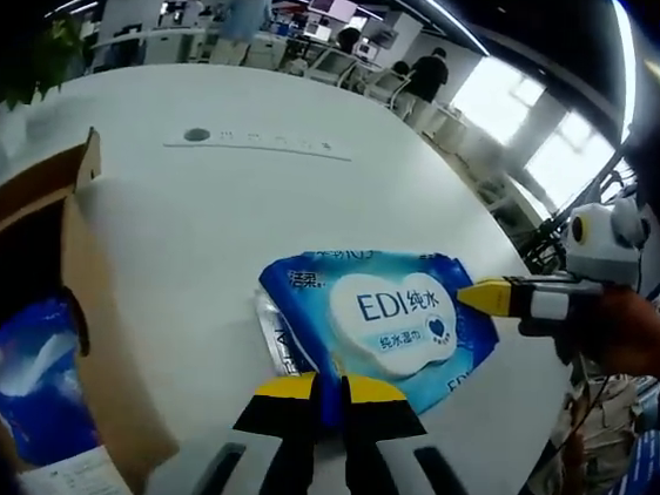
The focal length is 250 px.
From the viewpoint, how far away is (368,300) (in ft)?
0.467

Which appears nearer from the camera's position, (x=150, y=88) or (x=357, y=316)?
(x=357, y=316)

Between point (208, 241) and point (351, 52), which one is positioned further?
point (351, 52)

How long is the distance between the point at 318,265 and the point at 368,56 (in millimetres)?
3503

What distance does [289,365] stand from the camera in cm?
15.8

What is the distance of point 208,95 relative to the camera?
38.2cm

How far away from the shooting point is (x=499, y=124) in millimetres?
2950

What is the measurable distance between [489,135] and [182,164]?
435.5cm

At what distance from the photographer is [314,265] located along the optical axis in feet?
0.467

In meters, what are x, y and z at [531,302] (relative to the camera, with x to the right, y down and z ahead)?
(0.149, 0.038, 0.135)

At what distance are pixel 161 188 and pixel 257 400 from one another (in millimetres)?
231

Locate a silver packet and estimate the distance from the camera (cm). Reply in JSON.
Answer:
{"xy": [278, 339], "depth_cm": 16.8}

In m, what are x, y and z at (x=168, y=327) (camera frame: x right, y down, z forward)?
(-0.114, 0.055, 0.141)

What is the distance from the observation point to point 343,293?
0.456 ft

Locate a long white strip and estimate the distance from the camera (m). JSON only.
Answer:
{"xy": [256, 144], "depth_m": 0.320}

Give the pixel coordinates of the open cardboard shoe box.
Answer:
(83, 289)

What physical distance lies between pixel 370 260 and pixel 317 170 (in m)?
0.209

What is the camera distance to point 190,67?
482mm

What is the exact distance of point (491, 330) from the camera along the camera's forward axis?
0.178 m

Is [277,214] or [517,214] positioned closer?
[277,214]
